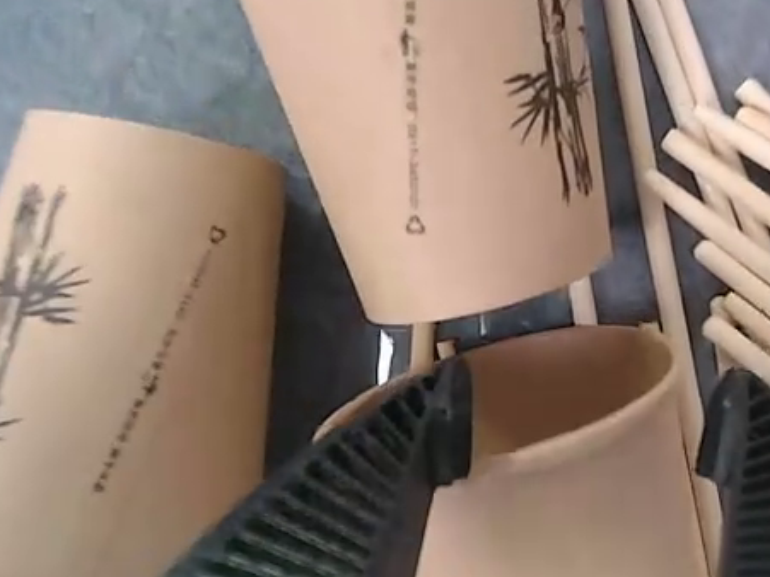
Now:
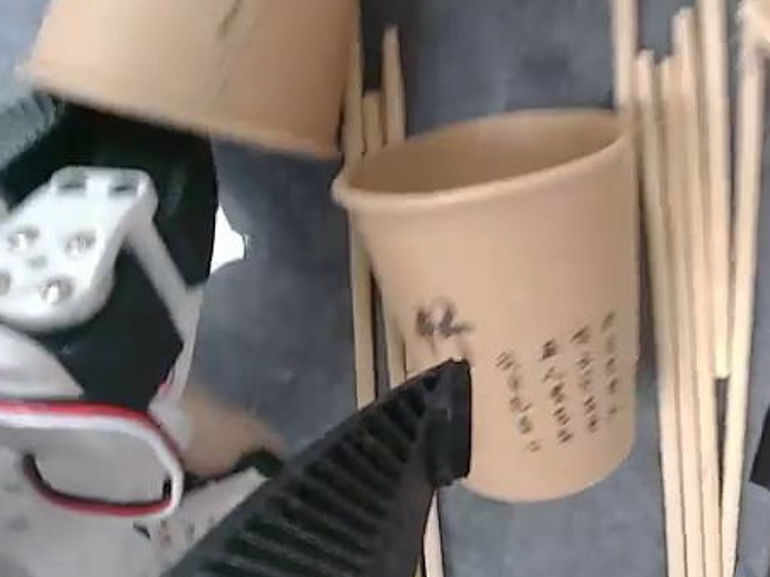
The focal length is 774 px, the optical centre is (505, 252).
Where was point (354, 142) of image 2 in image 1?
hidden
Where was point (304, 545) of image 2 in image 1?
on the gripper
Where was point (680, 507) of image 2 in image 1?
out of view
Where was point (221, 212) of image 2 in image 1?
out of view
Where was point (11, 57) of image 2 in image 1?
out of view
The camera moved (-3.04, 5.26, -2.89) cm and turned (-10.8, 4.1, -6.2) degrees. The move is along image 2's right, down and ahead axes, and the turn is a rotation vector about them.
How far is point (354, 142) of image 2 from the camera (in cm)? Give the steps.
Match in image 1: hidden, so can't triangulate
Estimated depth ≈ 23.2 cm
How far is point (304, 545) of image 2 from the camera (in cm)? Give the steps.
Match in image 1: it moves with the camera, so can't triangulate
Estimated depth ≈ 9.0 cm
